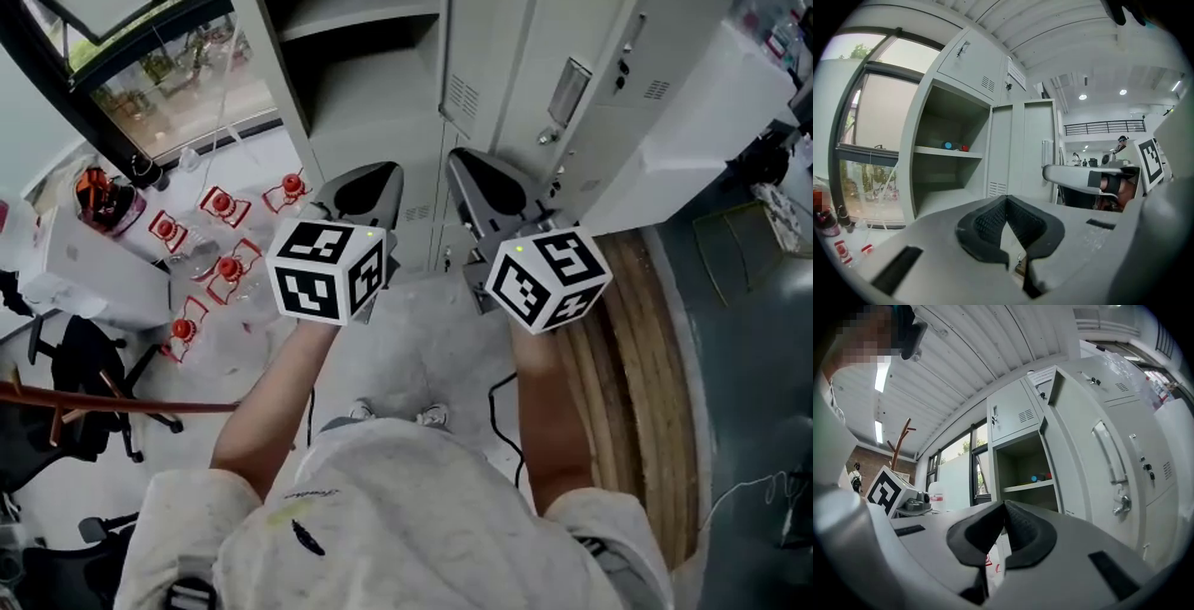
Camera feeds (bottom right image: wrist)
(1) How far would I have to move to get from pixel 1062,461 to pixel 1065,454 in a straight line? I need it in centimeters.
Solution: around 3.2 centimeters
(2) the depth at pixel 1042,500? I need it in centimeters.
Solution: around 61.5 centimeters
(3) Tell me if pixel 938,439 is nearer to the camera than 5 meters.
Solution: yes
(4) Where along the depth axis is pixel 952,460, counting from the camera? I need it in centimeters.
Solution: around 203.9 centimeters
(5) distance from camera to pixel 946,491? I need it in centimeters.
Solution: around 111.7 centimeters
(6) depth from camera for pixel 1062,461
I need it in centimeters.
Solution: around 23.0 centimeters
